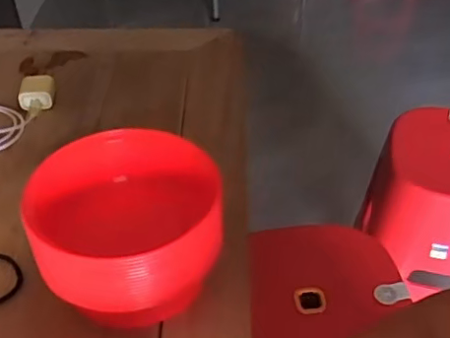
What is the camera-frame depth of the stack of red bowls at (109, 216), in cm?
53.9
